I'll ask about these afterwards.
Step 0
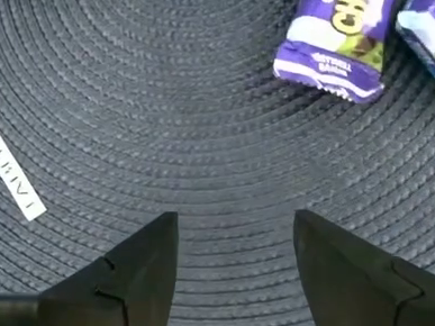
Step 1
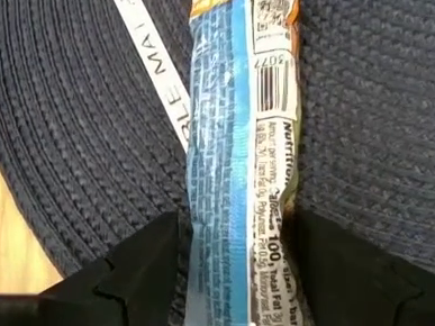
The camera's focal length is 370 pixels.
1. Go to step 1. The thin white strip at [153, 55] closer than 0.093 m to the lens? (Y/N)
N
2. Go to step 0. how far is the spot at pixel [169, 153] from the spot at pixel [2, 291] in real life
approximately 0.092 m
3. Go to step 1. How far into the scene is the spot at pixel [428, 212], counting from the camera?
approximately 0.112 m
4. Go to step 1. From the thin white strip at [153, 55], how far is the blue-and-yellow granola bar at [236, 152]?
approximately 0.051 m
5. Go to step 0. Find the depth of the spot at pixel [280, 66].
approximately 0.133 m
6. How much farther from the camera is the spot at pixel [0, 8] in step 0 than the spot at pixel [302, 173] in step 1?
0.045 m
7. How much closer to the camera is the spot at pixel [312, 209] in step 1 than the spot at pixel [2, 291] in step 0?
0.034 m
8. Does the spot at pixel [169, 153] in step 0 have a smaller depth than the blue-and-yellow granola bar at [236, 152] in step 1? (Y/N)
N
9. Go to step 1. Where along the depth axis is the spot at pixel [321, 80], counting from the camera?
approximately 0.123 m
